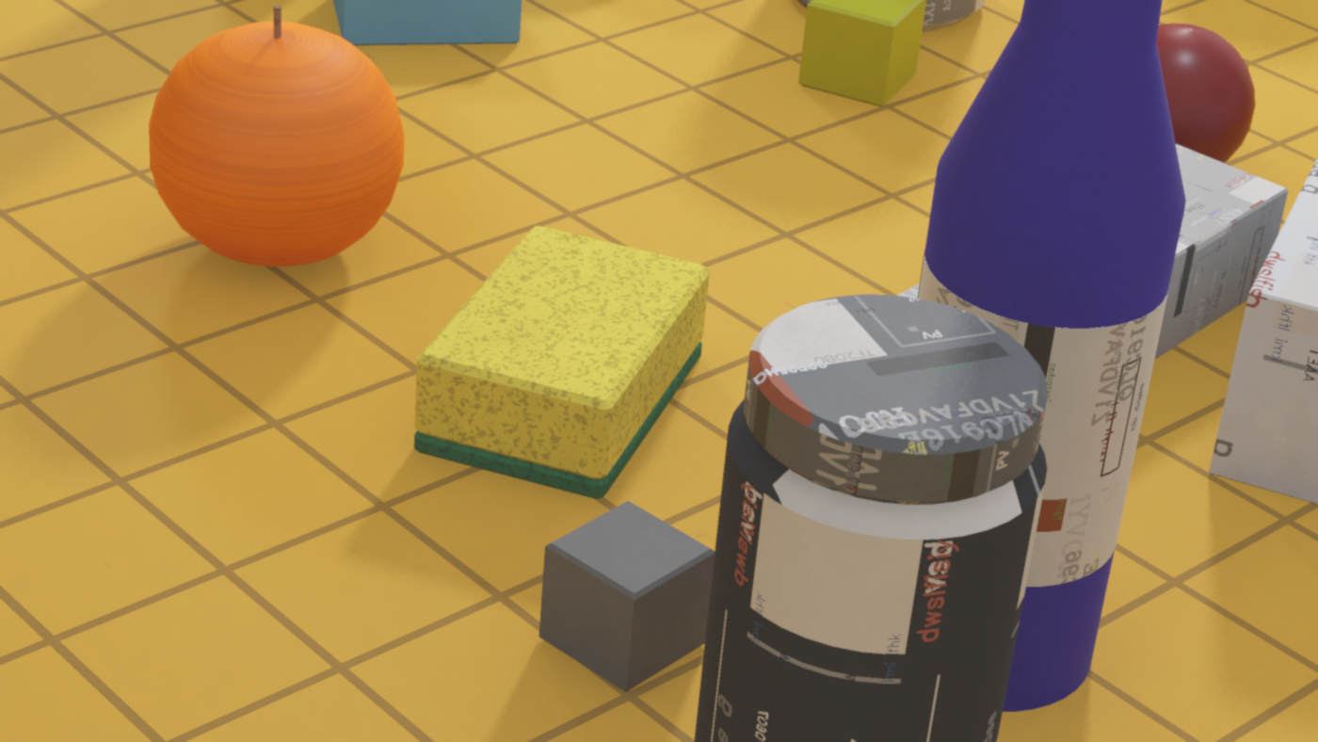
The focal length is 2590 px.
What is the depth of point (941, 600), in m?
0.51
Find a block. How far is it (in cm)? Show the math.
Location: (861, 47)
Edges: (803, 42), (918, 55)
Apparent span = sqrt((918 - 803)**2 + (55 - 42)**2) = 116 px
True span ~ 4.6 cm
Depth = focal length * true span / apparent span = 2590 * 4.6 / 116 = 102.7 cm
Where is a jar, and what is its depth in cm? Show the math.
Location: (873, 527)
Edges: (720, 510), (1033, 544)
Apparent span = sqrt((1033 - 720)**2 + (544 - 510)**2) = 315 px
True span ~ 6.4 cm
Depth = focal length * true span / apparent span = 2590 * 6.4 / 315 = 52.6 cm
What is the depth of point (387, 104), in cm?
81.9
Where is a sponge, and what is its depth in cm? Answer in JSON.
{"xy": [561, 361], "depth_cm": 73.8}
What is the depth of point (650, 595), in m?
0.65
